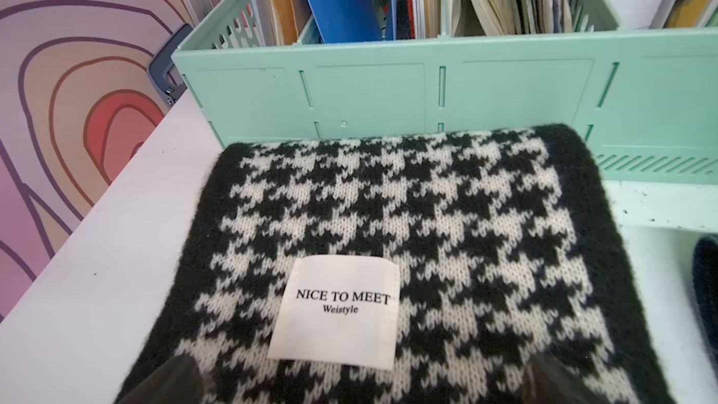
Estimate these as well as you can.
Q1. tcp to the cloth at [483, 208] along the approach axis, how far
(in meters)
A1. About 0.073m

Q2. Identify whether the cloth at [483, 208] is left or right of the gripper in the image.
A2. Right

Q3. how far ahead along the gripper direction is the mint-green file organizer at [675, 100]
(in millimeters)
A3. About 107mm

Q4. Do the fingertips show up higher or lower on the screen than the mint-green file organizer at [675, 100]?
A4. Lower

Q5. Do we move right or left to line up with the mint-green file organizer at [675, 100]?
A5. Right

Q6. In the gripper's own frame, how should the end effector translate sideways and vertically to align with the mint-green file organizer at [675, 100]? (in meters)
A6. Right 0.157m; up 0.044m

